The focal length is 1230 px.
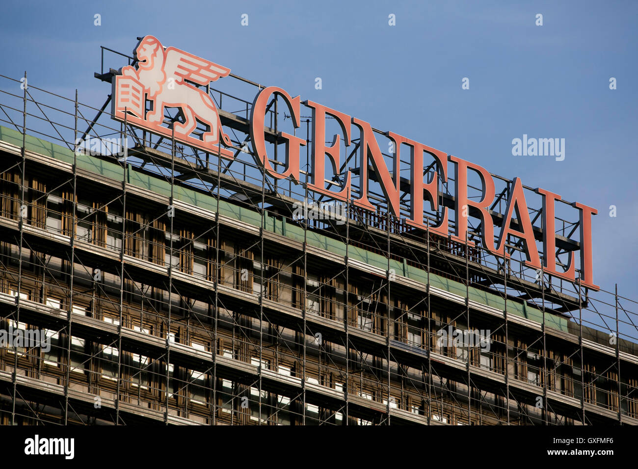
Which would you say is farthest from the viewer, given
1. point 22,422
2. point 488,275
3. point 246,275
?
point 488,275

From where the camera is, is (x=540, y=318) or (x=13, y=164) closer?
(x=13, y=164)

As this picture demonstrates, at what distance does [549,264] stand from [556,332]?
15.3ft

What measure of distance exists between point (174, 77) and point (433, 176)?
15.0m

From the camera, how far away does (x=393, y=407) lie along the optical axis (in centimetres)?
5375

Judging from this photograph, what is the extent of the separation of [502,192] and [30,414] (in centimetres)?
2979

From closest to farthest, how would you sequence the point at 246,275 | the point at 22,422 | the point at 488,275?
the point at 22,422 < the point at 246,275 < the point at 488,275

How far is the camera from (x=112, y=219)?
158 feet

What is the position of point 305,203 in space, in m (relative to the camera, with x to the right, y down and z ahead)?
(-0.59, -1.37, 53.84)

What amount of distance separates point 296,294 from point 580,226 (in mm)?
20756

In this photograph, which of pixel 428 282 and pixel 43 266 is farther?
pixel 428 282

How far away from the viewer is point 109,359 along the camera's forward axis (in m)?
45.7

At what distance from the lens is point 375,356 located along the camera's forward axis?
5469cm

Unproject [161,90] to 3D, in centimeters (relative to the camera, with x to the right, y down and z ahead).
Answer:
(-658, -602, 5128)

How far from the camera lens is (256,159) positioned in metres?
53.4

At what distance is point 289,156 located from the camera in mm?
54375

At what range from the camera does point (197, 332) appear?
4881 cm

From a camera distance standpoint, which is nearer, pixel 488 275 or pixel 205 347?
pixel 205 347

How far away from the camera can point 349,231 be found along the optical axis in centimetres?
5638

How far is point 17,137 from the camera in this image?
1816 inches

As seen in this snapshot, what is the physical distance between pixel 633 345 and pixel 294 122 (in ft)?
74.8

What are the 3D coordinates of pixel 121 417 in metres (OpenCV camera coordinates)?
(-7.14, 6.60, 44.31)

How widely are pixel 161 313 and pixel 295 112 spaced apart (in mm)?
12914
